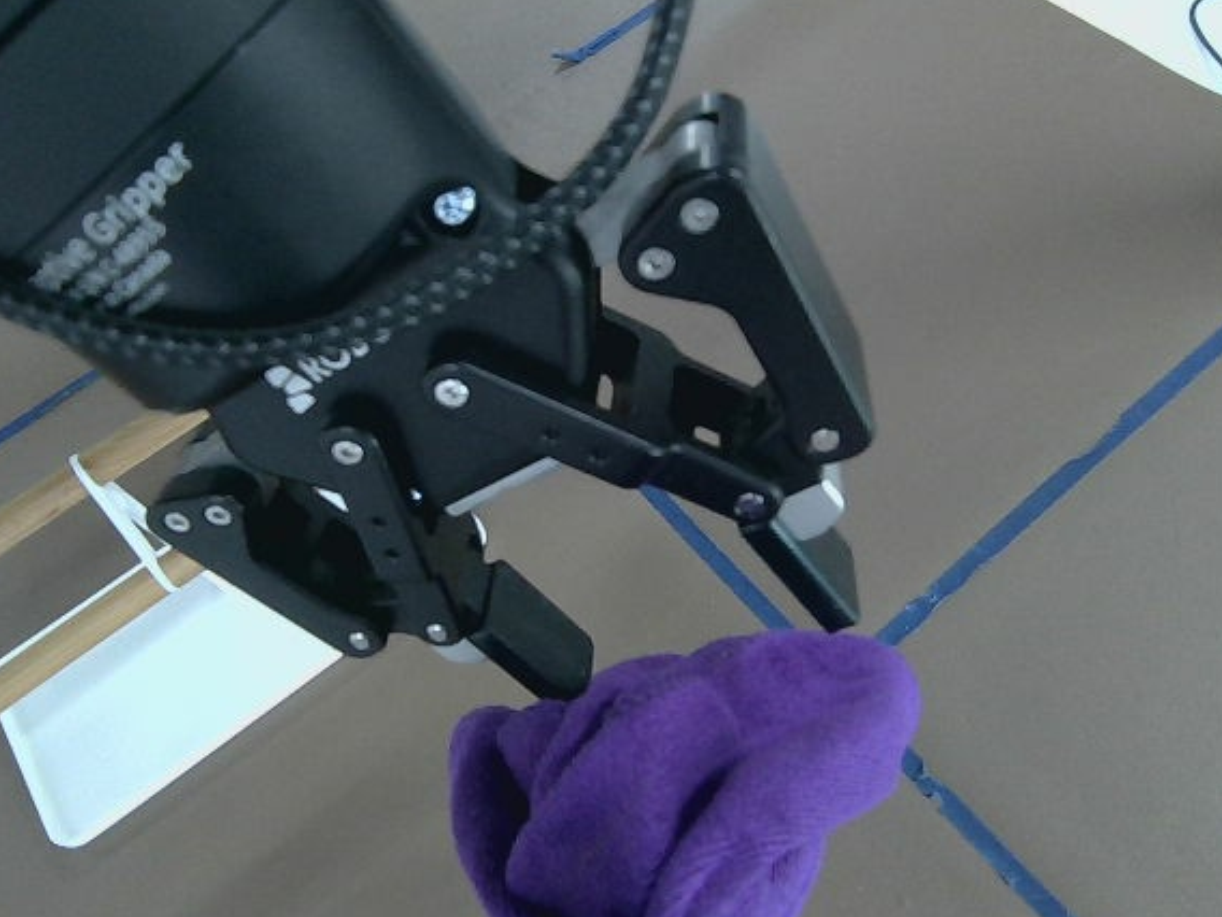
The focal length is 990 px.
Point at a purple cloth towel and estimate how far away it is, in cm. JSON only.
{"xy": [670, 801], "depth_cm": 16.1}
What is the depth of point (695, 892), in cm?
15.5
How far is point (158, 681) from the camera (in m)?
0.490
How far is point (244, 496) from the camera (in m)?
0.194
